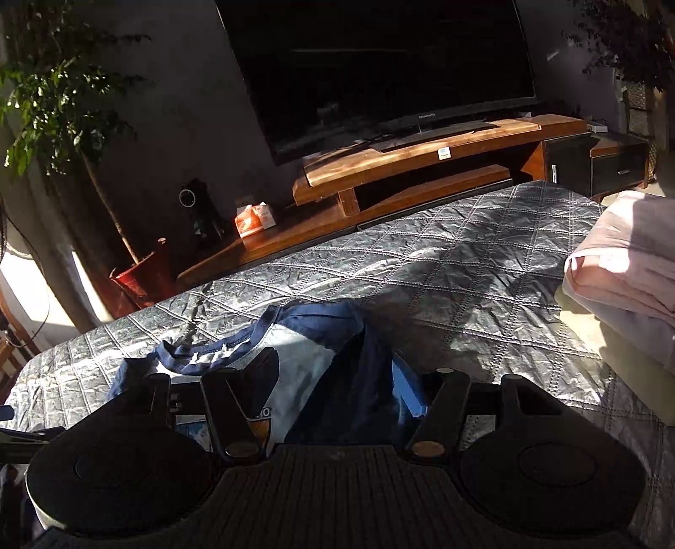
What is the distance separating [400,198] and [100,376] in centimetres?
86.6

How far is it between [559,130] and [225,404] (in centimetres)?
128.6

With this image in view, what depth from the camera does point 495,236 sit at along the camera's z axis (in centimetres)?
36.4

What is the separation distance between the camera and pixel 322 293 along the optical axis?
0.375 metres

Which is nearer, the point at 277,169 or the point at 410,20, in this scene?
the point at 410,20

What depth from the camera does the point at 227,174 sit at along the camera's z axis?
1.062 metres

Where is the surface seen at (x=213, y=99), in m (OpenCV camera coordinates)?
(-0.422, -0.632, 0.889)

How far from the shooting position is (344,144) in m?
0.959

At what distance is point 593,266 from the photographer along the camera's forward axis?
163 mm

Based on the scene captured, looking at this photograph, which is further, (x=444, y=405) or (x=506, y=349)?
(x=506, y=349)

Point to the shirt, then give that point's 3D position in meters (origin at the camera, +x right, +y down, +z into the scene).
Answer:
(303, 359), at (-0.030, 0.069, 0.281)

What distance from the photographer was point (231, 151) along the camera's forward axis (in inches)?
40.08

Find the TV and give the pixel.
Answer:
(379, 67)

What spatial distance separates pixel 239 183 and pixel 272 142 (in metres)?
0.251

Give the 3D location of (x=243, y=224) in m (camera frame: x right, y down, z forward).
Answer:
(-0.317, -0.199, 1.031)

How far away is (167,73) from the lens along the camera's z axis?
800 millimetres

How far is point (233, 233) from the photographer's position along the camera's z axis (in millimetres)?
1107

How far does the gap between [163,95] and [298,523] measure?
122.0 centimetres

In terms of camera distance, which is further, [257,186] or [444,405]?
[257,186]
